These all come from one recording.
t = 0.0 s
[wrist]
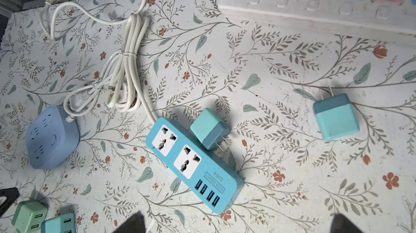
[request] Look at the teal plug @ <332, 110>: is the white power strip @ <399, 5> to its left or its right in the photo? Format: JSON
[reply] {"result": "right"}
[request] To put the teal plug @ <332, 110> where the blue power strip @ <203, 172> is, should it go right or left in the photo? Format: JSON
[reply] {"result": "left"}
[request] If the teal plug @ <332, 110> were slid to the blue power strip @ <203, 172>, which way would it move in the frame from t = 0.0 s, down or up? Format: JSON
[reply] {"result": "down"}
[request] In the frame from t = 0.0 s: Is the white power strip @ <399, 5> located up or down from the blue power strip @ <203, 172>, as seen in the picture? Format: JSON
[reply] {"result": "up"}
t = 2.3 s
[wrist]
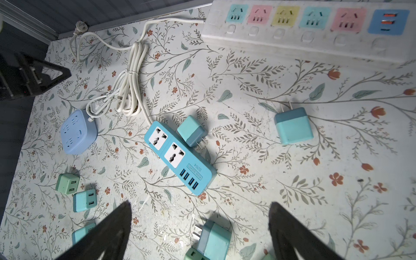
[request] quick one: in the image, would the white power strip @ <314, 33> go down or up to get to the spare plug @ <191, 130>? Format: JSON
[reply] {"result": "down"}
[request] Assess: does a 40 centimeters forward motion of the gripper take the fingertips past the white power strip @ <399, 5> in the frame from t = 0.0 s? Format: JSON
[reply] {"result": true}
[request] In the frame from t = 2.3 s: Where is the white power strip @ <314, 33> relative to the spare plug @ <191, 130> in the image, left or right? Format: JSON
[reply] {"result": "right"}
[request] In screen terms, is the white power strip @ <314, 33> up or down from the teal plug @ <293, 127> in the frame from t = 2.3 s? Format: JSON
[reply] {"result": "up"}
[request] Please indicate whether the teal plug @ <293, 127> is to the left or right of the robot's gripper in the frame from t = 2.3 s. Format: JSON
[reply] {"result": "right"}
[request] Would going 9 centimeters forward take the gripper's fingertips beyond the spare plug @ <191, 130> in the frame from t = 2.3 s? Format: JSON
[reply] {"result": false}
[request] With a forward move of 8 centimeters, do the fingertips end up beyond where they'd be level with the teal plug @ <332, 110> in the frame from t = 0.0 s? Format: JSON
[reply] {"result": false}
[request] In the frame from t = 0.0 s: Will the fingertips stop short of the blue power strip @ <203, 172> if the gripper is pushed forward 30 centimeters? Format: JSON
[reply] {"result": false}
